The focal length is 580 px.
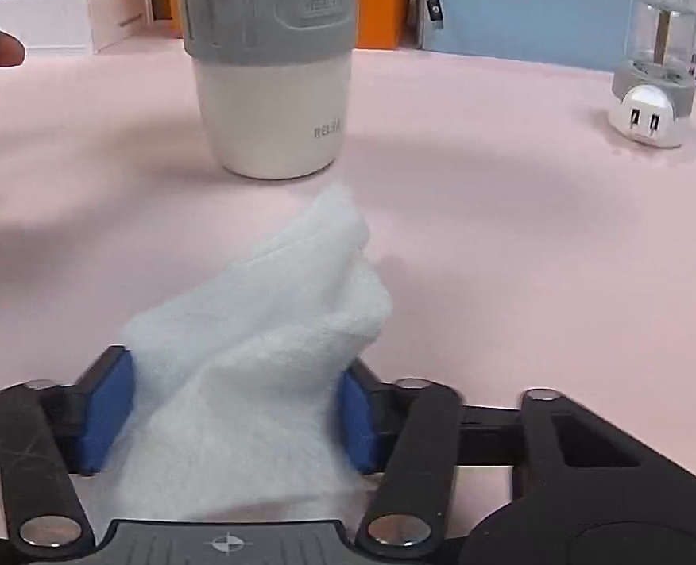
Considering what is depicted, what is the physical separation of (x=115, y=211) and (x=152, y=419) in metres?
0.150

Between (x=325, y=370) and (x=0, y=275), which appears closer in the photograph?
(x=325, y=370)

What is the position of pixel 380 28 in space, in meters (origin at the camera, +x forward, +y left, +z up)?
(0.451, -0.033, 0.202)

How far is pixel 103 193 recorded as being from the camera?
10.19 inches

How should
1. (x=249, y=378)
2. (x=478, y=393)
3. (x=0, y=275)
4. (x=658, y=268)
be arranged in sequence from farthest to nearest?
(x=658, y=268)
(x=0, y=275)
(x=478, y=393)
(x=249, y=378)

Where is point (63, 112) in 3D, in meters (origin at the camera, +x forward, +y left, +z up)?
(0.343, 0.182, 0.110)

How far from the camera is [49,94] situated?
1.227 feet

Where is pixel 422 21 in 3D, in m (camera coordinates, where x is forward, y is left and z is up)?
(0.452, -0.068, 0.209)

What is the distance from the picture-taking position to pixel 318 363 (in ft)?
0.421

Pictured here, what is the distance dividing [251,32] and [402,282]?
0.372ft

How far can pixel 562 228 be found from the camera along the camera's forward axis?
0.816 ft

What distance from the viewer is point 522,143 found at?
31.8cm

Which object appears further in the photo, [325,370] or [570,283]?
[570,283]

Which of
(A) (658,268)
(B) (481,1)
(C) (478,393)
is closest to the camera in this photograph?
(C) (478,393)

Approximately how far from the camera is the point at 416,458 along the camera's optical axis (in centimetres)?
7.9

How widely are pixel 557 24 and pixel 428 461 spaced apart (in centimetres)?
45.2

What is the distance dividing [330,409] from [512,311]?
0.323 ft

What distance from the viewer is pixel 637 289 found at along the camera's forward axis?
21.6 cm

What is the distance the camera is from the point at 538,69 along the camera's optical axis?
440 mm

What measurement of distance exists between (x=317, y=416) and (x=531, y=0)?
1.374 ft

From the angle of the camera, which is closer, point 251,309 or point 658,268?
point 251,309

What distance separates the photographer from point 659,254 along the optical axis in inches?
9.30

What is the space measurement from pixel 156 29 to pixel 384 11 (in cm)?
23.1
